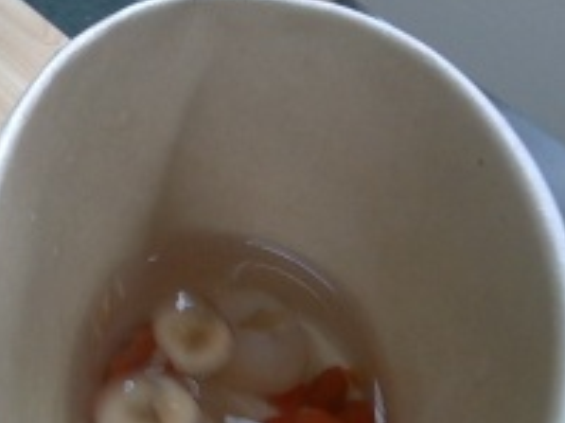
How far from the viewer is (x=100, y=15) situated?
1.551 metres

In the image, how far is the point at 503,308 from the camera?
8.6cm

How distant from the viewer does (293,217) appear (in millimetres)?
133

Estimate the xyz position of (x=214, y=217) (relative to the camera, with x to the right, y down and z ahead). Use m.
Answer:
(-0.015, 0.001, 0.136)

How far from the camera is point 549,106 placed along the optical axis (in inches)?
53.71

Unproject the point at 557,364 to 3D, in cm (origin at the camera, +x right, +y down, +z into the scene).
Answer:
(2.9, 1.7, 7.3)

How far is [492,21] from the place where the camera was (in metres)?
1.337

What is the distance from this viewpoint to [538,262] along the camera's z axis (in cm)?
8.0

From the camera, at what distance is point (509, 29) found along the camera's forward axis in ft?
4.361

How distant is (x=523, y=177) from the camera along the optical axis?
3.24 inches

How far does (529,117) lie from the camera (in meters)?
1.394
